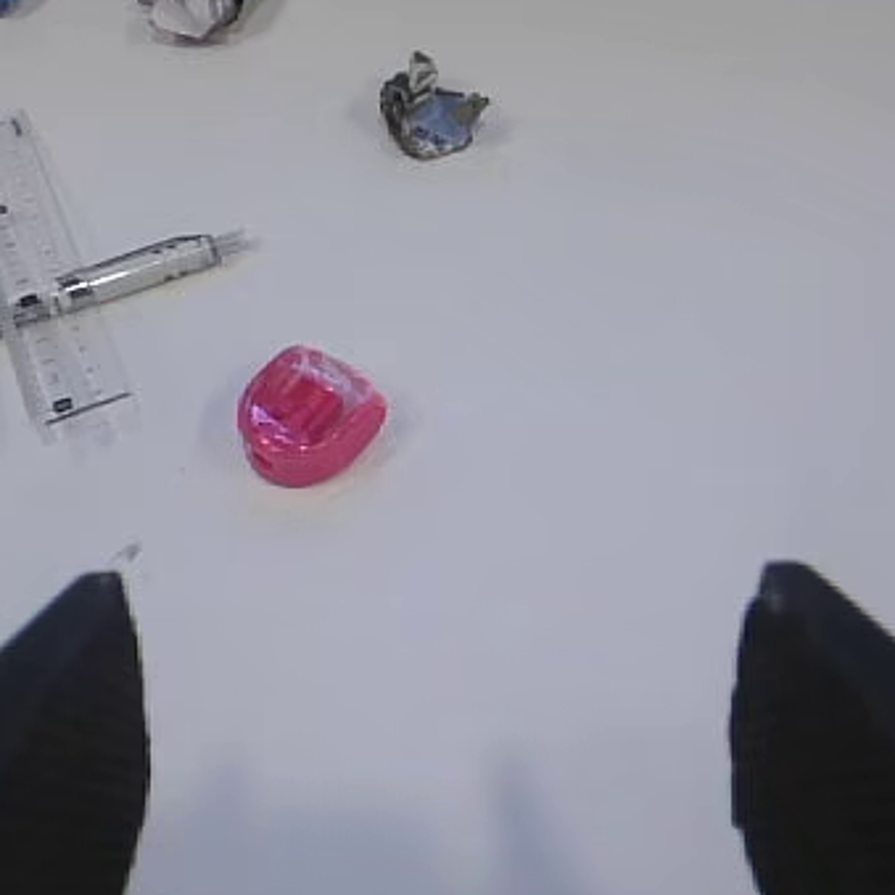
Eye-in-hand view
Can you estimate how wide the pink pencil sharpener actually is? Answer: About 4.2 cm
